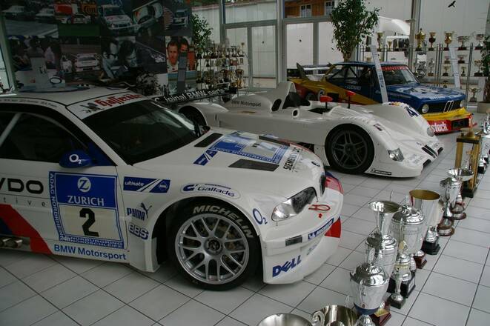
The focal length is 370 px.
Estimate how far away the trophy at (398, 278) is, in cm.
228.9
